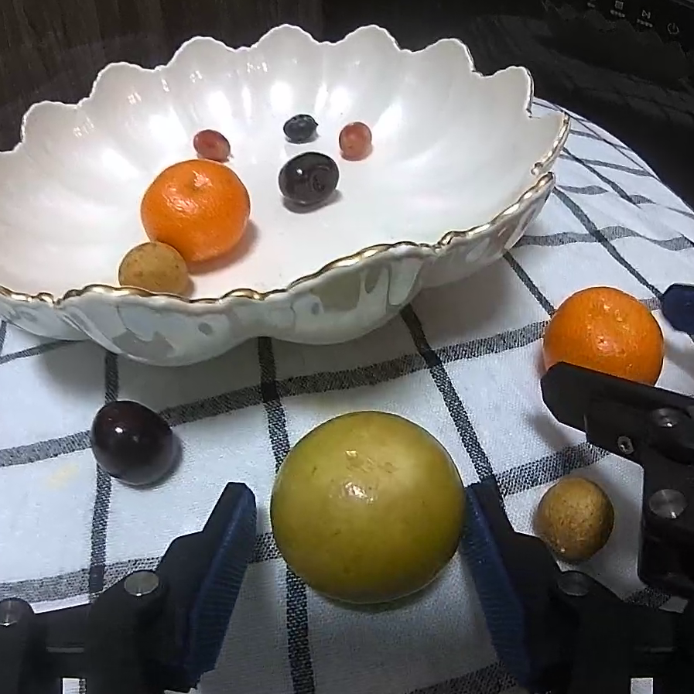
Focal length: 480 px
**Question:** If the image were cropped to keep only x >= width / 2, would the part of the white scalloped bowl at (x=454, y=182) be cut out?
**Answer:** no

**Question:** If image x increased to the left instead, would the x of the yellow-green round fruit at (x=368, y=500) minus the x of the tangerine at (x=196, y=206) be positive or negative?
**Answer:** negative

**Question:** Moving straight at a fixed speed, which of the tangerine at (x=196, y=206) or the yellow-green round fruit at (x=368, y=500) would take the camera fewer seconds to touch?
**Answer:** the yellow-green round fruit

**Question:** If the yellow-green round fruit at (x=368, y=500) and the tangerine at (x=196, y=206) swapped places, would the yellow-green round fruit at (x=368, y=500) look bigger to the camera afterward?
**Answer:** no

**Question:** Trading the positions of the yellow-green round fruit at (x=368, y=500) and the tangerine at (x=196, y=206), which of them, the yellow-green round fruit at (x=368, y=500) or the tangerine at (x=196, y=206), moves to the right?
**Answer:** the tangerine

